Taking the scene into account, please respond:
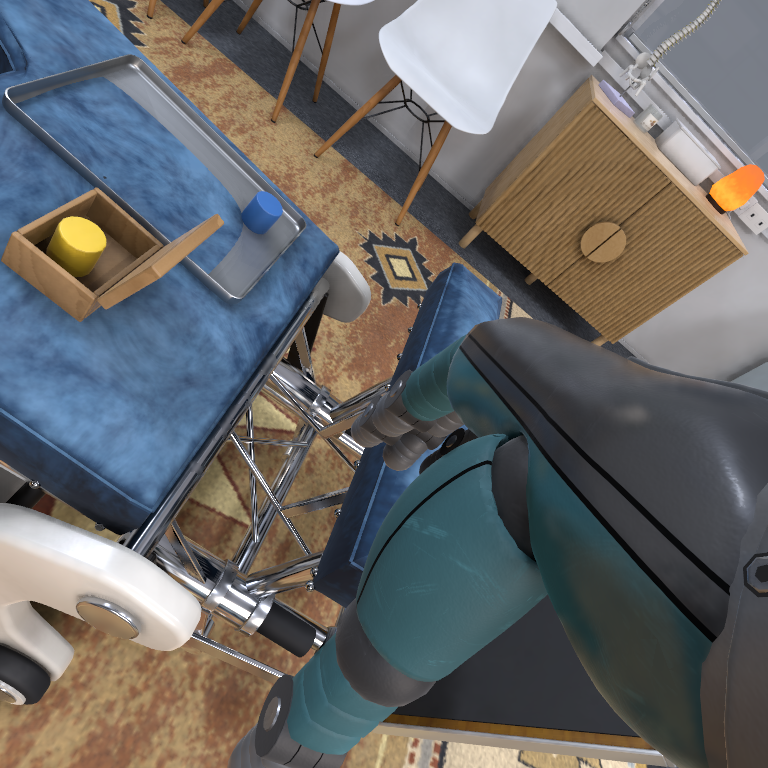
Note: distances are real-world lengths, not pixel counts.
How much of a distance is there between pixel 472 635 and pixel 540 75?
2502 mm

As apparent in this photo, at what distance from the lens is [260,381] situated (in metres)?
0.72

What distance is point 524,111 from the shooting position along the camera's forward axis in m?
2.25

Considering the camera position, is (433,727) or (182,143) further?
(182,143)

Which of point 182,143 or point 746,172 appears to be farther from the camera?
point 746,172

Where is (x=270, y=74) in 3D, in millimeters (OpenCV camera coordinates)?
(-443, -1207, 2106)

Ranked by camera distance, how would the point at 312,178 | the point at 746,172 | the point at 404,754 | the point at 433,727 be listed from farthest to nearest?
the point at 746,172 → the point at 312,178 → the point at 404,754 → the point at 433,727

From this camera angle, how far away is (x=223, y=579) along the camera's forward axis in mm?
685

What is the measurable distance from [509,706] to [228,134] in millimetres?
1715

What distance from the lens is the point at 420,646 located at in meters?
0.10

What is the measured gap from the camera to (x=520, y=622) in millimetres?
667

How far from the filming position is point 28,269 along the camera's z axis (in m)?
0.47

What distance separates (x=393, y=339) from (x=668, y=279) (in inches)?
48.37

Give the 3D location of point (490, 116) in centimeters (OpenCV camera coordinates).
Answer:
(37.4, -93.8, 189.4)

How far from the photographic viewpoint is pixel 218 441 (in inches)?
25.12

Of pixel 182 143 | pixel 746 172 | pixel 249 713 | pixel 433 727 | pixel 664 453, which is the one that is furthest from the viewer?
pixel 746 172

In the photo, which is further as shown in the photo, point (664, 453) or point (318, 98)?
point (318, 98)

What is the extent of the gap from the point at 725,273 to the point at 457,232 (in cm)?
124.6

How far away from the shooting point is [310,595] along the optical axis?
1037mm

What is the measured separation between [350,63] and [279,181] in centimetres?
93.7

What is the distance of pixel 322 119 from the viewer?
216.2cm

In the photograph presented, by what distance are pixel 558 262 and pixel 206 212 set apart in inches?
71.18

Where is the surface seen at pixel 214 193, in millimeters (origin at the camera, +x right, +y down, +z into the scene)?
(-218, -245, 694)
